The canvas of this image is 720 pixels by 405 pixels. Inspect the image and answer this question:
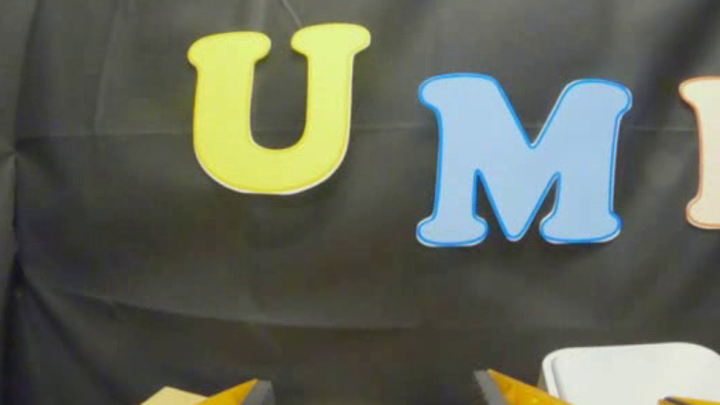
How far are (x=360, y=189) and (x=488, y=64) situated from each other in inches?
12.86

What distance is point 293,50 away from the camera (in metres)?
0.74

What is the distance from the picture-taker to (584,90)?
0.66 m

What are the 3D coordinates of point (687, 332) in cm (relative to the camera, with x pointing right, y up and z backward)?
(64.8, -30.4, -66.3)

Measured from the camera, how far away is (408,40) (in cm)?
70.8

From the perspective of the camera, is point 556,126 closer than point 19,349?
Yes

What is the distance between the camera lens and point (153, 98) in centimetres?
77.2

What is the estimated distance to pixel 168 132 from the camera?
772mm

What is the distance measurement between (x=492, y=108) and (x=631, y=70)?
0.28 metres

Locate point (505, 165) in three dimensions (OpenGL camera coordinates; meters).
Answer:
(0.239, 0.067, -0.691)

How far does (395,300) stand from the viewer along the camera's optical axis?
0.73 metres

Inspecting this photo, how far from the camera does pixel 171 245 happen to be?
782mm

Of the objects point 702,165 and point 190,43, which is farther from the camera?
point 190,43

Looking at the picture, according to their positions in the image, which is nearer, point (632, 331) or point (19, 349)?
point (632, 331)

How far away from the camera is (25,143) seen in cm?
80.4

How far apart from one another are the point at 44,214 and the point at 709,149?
4.516ft

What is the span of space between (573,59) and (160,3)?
32.31 inches

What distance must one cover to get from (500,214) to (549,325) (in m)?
0.25

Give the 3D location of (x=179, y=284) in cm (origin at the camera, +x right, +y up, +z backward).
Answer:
(-34.7, -18.1, -78.5)

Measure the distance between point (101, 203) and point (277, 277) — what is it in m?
0.41

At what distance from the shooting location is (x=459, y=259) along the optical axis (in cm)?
71.7
